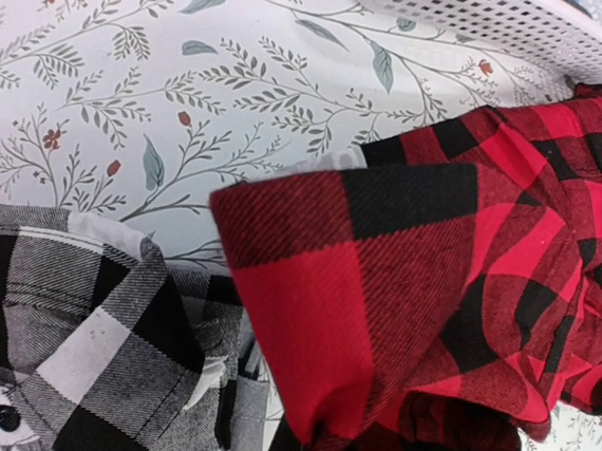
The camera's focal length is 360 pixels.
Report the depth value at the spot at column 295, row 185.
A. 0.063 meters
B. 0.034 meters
A.
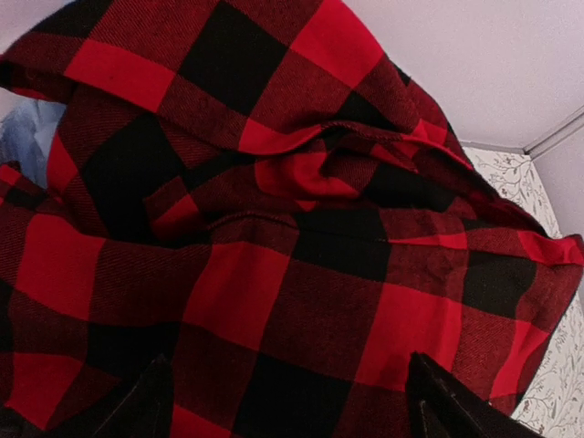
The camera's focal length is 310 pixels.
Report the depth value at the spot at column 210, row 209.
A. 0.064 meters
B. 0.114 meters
B.
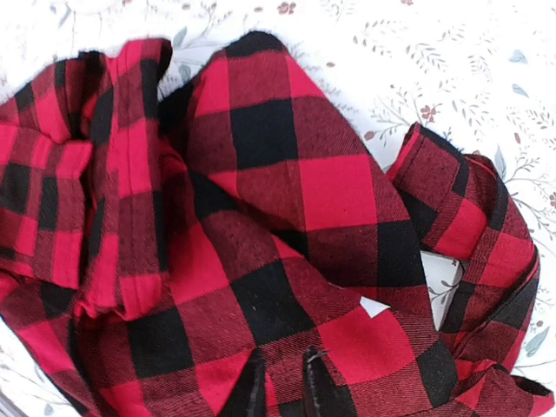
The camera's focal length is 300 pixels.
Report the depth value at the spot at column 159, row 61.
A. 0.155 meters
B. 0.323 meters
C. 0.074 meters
A.
